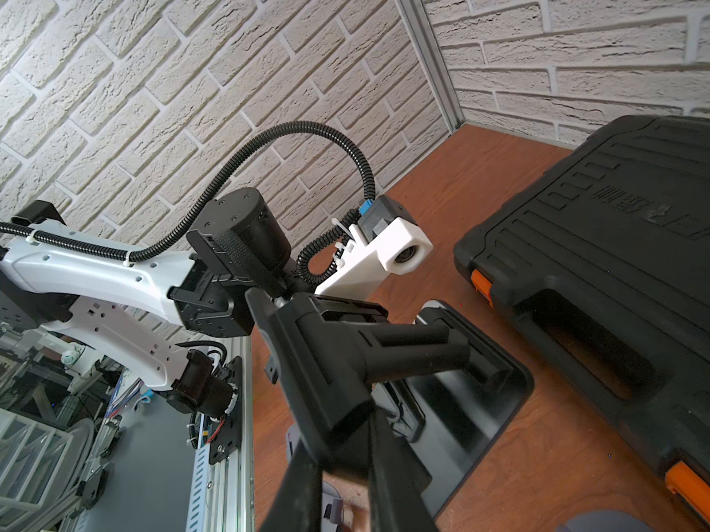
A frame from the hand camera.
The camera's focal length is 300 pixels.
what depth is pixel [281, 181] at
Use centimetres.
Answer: 74.4 cm
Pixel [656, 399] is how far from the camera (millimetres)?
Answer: 213 mm
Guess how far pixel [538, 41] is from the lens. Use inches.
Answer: 17.3 in
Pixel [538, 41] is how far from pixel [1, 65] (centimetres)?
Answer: 90.3 cm
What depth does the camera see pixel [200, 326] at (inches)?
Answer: 12.1 in
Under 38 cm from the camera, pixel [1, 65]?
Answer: no
